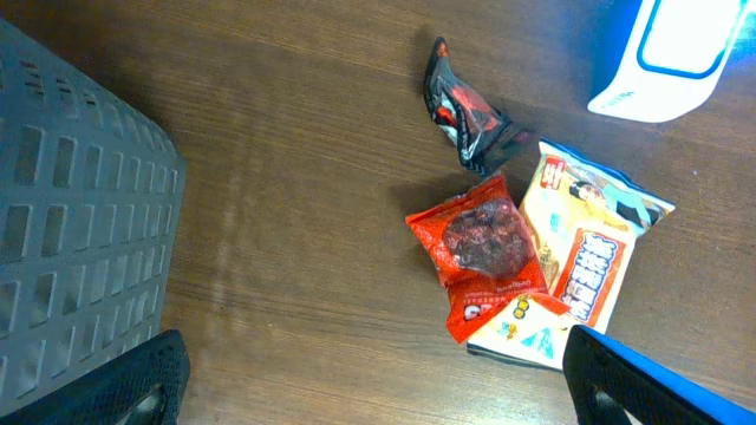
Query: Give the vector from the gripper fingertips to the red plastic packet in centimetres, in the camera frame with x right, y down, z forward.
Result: [8.6, -1.7, 26.0]
